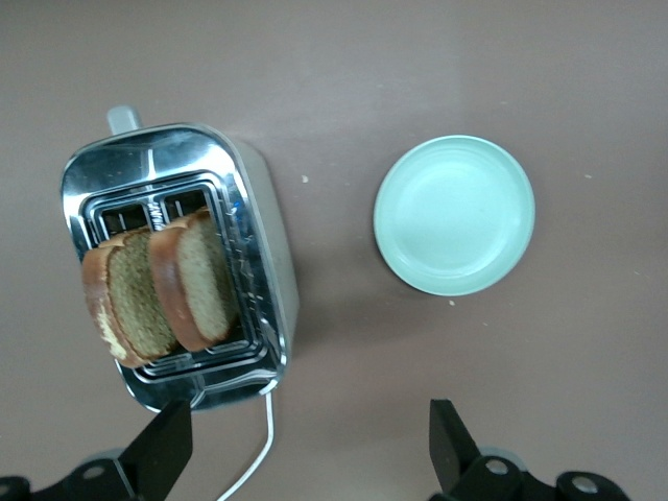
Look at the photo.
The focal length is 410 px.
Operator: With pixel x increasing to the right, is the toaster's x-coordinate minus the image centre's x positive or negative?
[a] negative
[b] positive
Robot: a
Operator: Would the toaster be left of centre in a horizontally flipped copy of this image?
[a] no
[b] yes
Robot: a
